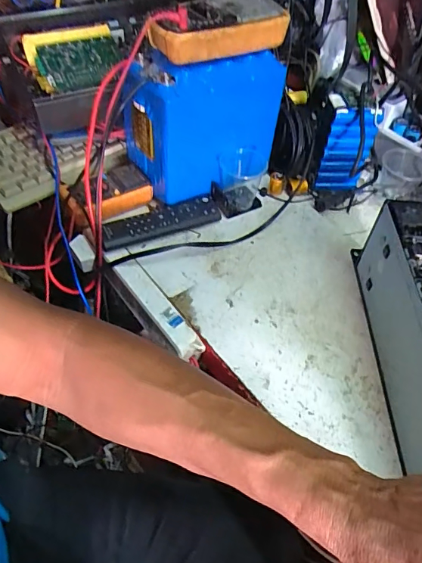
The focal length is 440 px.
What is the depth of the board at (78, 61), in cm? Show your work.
Edges: (36, 69), (121, 55)
Real span ≈ 12.0 cm
Span in pixels = sqrt((121 - 36)^2 + (69 - 55)^2) = 86 px
Distance = focal length * real span / span in pixels = 440 * 12.0 / 86 = 61.4 cm
